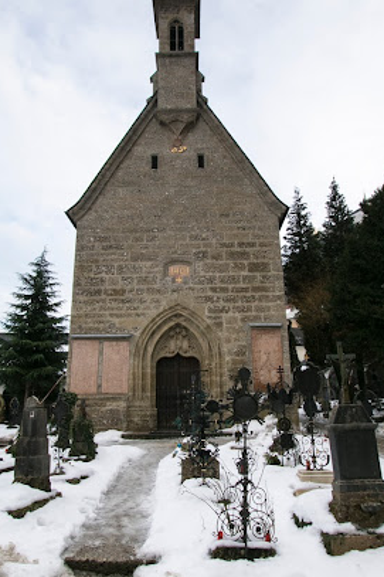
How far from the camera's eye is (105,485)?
8.24 meters

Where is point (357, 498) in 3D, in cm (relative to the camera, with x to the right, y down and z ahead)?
(178, 225, 503)

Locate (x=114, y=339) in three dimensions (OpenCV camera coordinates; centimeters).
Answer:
(-258, 169, 1547)

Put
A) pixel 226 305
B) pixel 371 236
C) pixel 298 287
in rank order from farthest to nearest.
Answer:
pixel 298 287, pixel 371 236, pixel 226 305

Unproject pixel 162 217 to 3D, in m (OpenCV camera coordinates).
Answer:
(-1.06, -2.51, 16.58)

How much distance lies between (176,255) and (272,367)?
16.3 feet

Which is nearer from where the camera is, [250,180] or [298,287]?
[250,180]

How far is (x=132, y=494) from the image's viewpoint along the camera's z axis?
7.80 meters

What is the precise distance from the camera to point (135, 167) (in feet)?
56.8

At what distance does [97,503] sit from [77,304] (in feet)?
31.2

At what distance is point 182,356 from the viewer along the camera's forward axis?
15811mm

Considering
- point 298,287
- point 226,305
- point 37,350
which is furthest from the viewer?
point 298,287

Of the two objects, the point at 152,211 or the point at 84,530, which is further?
the point at 152,211

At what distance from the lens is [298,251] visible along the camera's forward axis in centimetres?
3901

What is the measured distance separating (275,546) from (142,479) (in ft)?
14.8

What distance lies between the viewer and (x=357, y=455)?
209 inches

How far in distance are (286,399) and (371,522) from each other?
6491 mm

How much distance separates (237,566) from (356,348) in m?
18.1

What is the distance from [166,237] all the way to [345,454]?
39.2 feet

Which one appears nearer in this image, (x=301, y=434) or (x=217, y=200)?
(x=301, y=434)

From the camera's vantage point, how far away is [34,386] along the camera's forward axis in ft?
76.6

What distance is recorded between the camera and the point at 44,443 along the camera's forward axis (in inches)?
282

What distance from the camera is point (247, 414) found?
6024 mm
